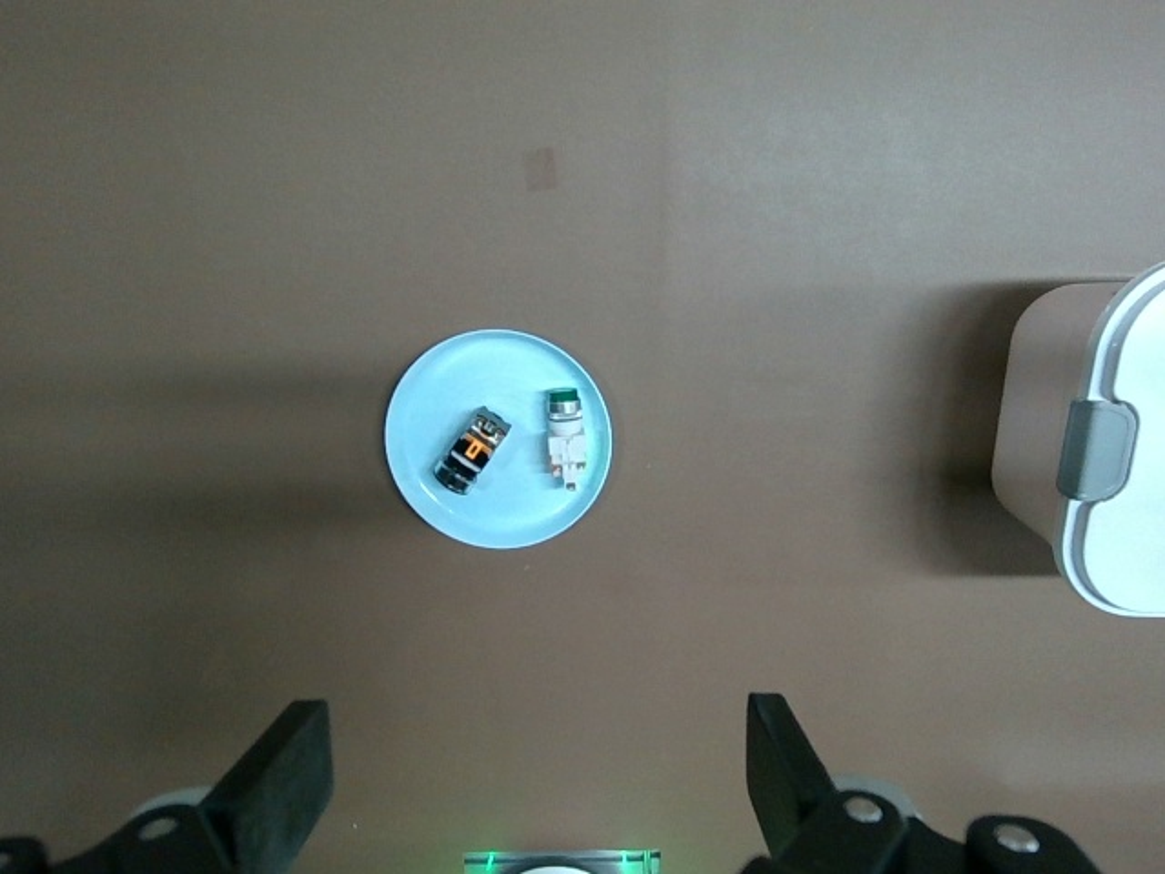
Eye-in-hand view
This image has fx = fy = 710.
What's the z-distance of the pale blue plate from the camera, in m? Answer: Approximately 0.577 m.
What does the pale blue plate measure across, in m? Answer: Approximately 0.187 m.
